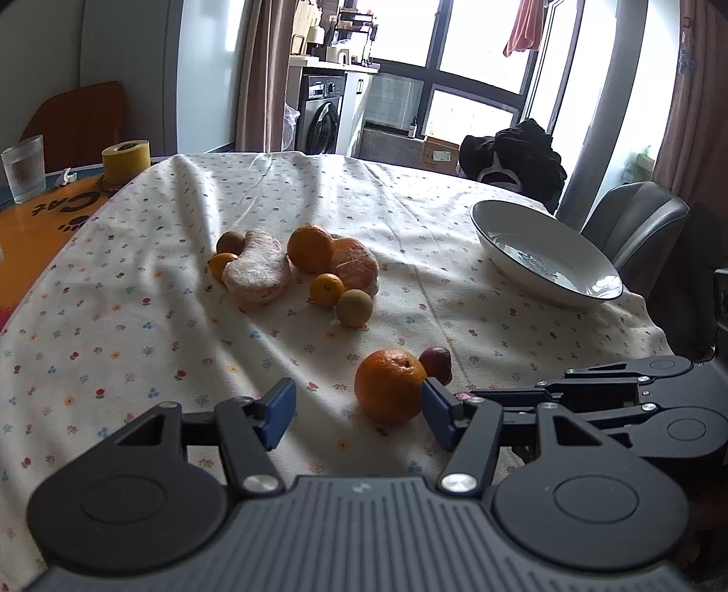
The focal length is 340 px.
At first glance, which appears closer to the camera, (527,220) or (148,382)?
(148,382)

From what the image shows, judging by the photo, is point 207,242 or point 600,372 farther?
point 207,242

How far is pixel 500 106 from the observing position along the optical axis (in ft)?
7.413

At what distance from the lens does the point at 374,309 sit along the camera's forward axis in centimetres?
26.1

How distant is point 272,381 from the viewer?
190 millimetres

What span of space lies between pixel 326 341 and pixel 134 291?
15.9cm

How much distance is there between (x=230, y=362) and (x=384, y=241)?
0.209 metres

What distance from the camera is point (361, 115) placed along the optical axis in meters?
2.408

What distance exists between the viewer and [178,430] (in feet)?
0.242

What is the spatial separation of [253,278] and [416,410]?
13.7cm

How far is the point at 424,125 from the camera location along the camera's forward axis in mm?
2534

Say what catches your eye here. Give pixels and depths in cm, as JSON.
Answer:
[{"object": "floral tablecloth", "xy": [136, 291], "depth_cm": 22.5}]

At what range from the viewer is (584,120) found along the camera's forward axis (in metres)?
1.212

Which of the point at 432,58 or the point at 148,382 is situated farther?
the point at 432,58

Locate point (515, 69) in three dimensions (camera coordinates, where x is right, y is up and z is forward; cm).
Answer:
(124.9, 188.9, 203.3)

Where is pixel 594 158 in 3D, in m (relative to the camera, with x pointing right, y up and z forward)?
(0.939, 0.582, 1.025)

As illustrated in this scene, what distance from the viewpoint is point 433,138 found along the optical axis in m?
2.400

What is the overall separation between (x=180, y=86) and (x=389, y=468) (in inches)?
40.47
